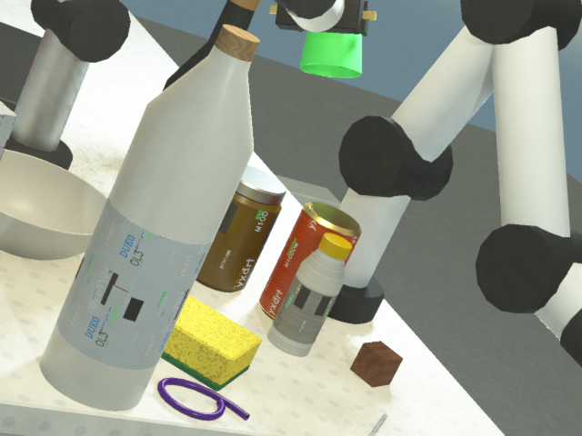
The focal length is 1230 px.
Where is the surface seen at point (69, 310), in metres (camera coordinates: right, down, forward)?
(-0.173, 0.072, 0.955)

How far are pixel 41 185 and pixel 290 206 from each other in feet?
1.540

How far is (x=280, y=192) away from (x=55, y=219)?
0.228 meters

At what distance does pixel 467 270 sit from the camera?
4.495 meters

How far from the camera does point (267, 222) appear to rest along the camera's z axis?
4.113 feet

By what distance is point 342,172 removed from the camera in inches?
52.06

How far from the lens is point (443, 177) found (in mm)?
1333

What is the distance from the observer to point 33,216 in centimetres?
122.4

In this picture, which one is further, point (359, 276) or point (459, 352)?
point (459, 352)

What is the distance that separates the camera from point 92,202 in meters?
1.228

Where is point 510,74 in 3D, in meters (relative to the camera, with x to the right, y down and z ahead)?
(0.216, -0.141, 1.203)

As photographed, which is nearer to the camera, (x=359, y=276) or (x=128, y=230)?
(x=128, y=230)

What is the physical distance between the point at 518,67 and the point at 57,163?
49.7cm

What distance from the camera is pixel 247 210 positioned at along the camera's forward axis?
1.237m

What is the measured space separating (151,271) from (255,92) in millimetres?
4701

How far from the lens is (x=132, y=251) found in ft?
3.010

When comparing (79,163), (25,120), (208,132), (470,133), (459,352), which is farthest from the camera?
(470,133)
